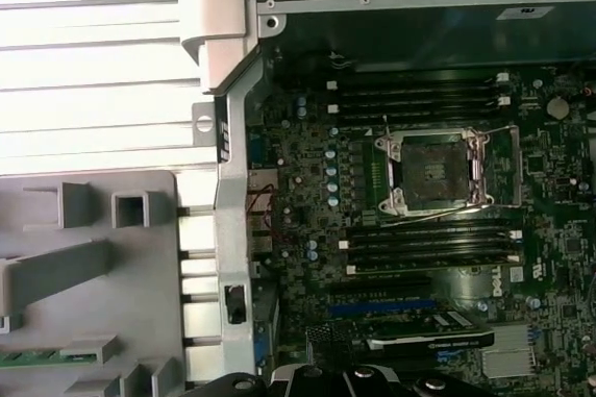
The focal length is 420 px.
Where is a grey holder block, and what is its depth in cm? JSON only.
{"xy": [73, 196], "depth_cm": 35.0}
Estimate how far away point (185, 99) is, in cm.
38.2
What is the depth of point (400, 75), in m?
0.365
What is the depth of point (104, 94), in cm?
38.1
